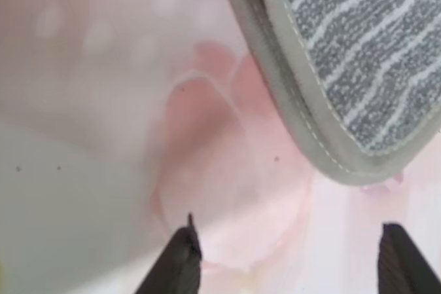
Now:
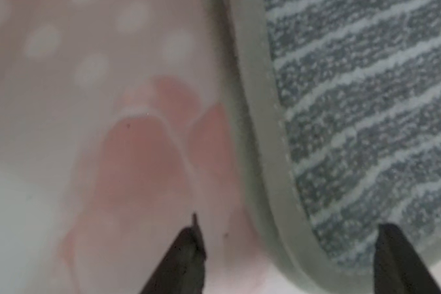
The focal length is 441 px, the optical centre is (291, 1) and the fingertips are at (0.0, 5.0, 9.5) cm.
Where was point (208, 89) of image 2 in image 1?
[239, 43]
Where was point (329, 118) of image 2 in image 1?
[339, 39]
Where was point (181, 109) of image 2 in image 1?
[221, 65]
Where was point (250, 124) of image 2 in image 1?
[283, 59]
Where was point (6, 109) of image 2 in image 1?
[80, 101]
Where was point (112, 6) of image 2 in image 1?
out of view
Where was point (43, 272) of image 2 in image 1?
[140, 229]
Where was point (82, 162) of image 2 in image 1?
[152, 129]
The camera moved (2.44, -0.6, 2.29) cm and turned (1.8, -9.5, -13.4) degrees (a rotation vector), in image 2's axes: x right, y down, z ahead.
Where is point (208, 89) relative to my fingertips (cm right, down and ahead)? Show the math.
Same point in image 1: (239, 43)
Lens distortion: small
With the camera's turn undone = (239, 43) rotated by (-1.8, 9.5, 13.4) degrees = (302, 52)
Parallax in x = 302 - 208 = 94 px
Pixels from centre = 302 - 291 = 11 px
Depth = (focal length × move right - pixels from centre × move ahead) / parallax = (441 × 2.44 - 11 × 2.29) / 94 = (1076.04 - 25.19) / 94 = 1050.85 / 94 = 11.2 cm
Right of the camera = (x - centre x) × depth / focal length = (208 - 291) × 11.2 / 441 = -2.1 cm
Down from the camera = (y - centre y) × depth / focal length = (89 - 1) × 11.2 / 441 = 2.2 cm
Offset = (right, down, depth) - fingertips = (-2.1, 2.2, 11.2) - (0.0, 5.0, 9.5) = (-2.1, -2.8, 1.7) cm
Would closing now pinch that exact spot? no
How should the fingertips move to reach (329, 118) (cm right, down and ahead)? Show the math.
Same point in image 1: (339, 39)
Lens distortion: small
With the camera's turn undone = (339, 39) rotated by (-1.8, 9.5, 13.4) degrees = (402, 73)
Parallax in x = 402 - 329 = 73 px
Pixels from centre = 402 - 291 = 111 px
Depth = (focal length × move right - pixels from centre × move ahead) / parallax = (441 × 2.44 - 111 × 2.29) / 73 = (1076.04 - 254.19) / 73 = 821.85 / 73 = 11.3 cm
Right of the camera ≈ 1.0 cm
Down from the camera ≈ 2.8 cm
Offset = (right, down, depth) - fingertips = (1.0, 2.8, 11.3) - (0.0, 5.0, 9.5) = (1.0, -2.2, 1.8) cm
Would closing now pinch that exact spot? no
